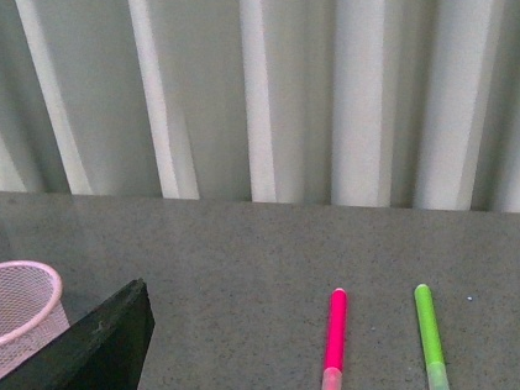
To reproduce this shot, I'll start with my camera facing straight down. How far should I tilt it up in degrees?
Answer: 60 degrees
